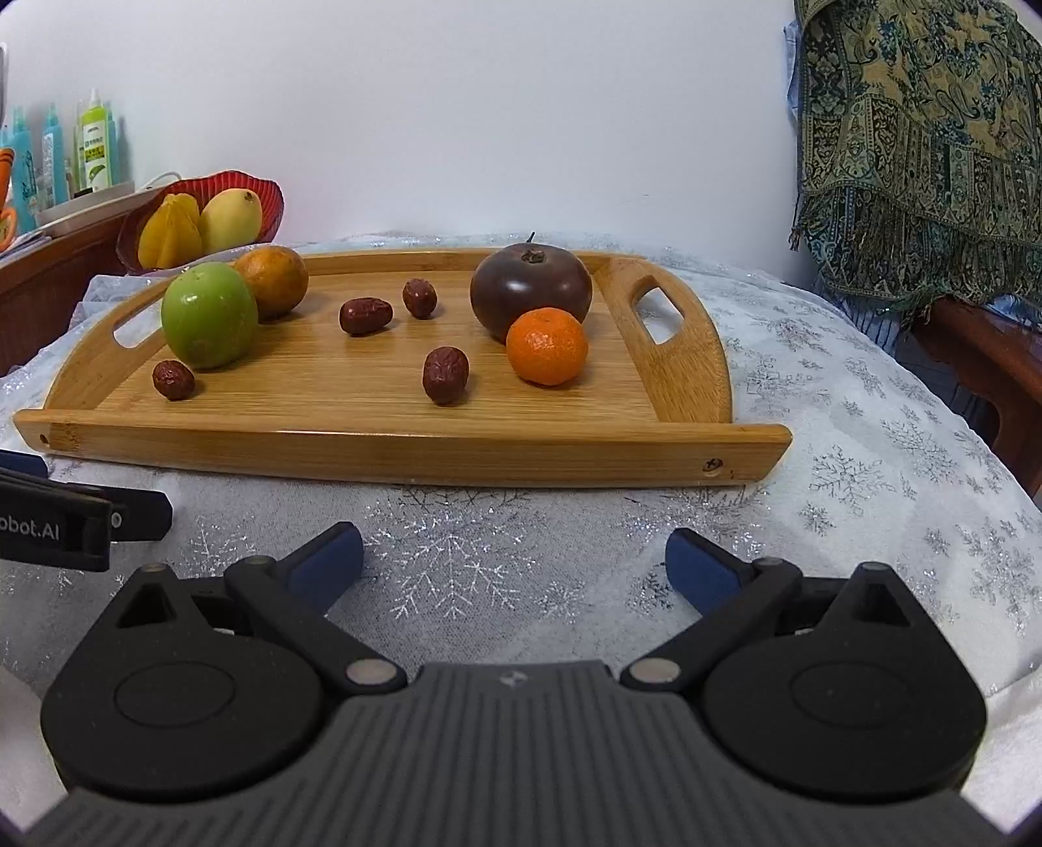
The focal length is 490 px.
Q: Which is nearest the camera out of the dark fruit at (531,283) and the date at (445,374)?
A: the date
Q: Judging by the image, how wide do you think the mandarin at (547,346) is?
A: 3.8 centimeters
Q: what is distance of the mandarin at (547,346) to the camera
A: 20.9 centimeters
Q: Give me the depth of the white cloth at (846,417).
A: 23.0 centimeters
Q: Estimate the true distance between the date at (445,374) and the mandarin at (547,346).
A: 4.6 centimeters
